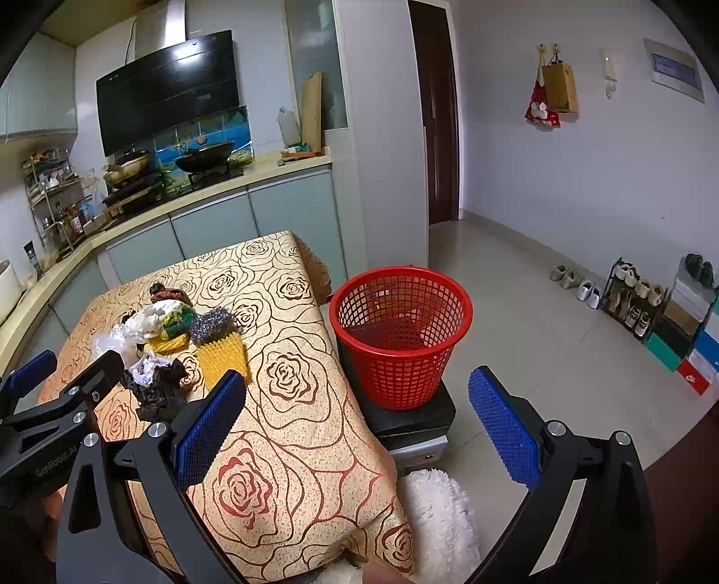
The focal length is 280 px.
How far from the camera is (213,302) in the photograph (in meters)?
0.443

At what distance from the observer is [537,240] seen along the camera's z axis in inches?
67.94

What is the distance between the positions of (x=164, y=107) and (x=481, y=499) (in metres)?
2.225

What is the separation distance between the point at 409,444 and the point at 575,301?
1476mm

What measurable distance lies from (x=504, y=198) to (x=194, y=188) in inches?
83.05

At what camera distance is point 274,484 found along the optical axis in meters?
0.195

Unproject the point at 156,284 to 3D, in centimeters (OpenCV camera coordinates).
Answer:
(-37.1, -2.0, 41.3)

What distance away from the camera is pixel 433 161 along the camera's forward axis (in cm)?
201.8

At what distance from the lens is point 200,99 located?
104.2 centimetres

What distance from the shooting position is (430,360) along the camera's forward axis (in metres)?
0.343

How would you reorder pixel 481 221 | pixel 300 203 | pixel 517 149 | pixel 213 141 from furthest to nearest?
pixel 481 221 > pixel 517 149 > pixel 213 141 > pixel 300 203

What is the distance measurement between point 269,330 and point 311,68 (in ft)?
4.249

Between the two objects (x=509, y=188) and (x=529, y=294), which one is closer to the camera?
(x=529, y=294)

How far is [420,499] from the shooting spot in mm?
267

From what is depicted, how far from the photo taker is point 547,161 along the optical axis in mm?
1380

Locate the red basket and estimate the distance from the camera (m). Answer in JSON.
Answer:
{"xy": [400, 333], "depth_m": 0.527}

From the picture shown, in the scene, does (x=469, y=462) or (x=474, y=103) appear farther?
(x=474, y=103)

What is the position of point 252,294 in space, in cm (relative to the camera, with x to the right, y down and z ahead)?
(-17.8, -0.1, 44.7)
